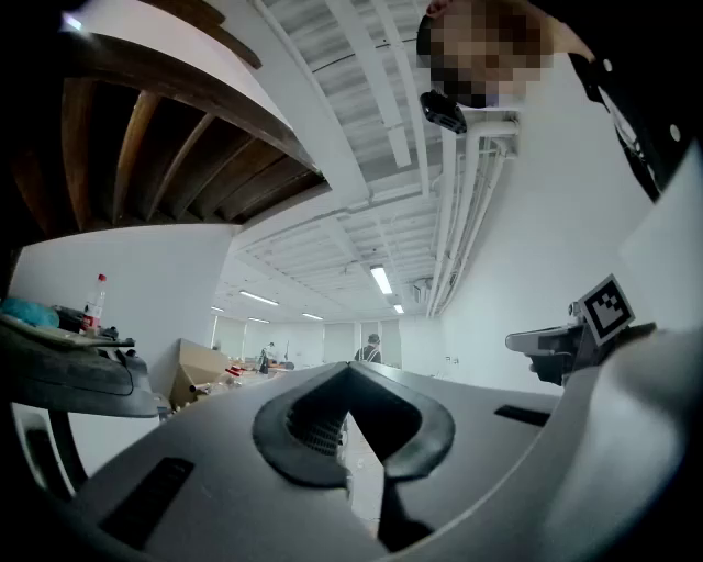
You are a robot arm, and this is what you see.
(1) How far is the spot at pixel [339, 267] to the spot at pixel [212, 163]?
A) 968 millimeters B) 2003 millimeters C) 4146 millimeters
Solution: B) 2003 millimeters
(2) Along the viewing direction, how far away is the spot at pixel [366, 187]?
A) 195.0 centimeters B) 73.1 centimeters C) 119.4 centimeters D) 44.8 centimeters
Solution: C) 119.4 centimeters
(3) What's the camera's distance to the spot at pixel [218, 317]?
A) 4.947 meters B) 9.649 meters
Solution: A) 4.947 meters
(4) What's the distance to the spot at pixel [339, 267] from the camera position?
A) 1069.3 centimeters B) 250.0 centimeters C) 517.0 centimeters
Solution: B) 250.0 centimeters
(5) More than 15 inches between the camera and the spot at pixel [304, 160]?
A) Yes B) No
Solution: A) Yes
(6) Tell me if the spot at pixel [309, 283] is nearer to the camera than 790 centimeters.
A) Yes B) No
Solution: A) Yes
